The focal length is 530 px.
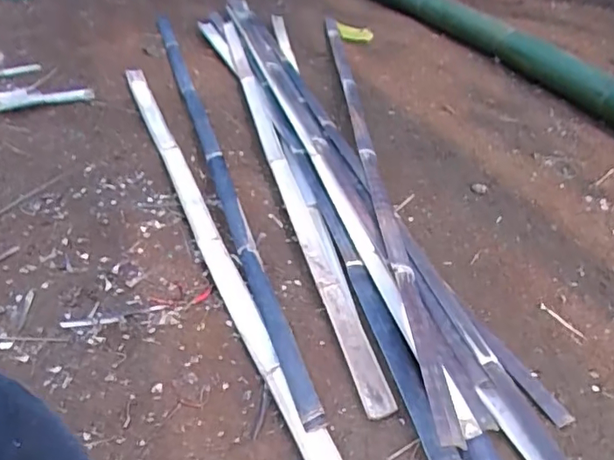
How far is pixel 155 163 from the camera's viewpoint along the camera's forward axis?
58.89 inches

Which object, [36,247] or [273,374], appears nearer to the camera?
[273,374]

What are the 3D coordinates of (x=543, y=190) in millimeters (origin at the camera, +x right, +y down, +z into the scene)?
(616, -104, 1382)

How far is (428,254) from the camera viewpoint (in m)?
1.221

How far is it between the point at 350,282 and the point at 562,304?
1.479 feet

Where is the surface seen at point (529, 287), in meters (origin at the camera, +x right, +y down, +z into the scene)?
(0.480, 0.124, 1.144)

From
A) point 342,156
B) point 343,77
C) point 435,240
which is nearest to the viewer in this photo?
point 435,240

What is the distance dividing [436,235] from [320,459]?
64.0cm

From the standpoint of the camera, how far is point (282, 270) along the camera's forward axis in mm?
1187

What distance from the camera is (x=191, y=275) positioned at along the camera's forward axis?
3.824 feet

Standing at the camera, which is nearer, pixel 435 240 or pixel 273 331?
pixel 273 331

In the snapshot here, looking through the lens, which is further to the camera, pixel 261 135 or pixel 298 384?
pixel 261 135

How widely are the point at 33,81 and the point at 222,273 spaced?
1175mm

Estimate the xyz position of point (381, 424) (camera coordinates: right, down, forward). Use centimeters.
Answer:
(12.6, 32.8, 89.4)

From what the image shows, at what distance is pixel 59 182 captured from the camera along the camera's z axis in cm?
140.8

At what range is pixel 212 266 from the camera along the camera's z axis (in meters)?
1.174

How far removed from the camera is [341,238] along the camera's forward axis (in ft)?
3.821

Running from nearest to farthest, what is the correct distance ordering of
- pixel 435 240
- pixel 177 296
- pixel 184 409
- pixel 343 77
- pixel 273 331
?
pixel 184 409, pixel 273 331, pixel 177 296, pixel 435 240, pixel 343 77

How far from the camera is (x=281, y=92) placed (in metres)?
1.839

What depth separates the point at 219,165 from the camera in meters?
1.398

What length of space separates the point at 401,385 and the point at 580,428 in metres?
0.303

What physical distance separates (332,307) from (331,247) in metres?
0.169

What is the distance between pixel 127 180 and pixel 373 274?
0.738 meters
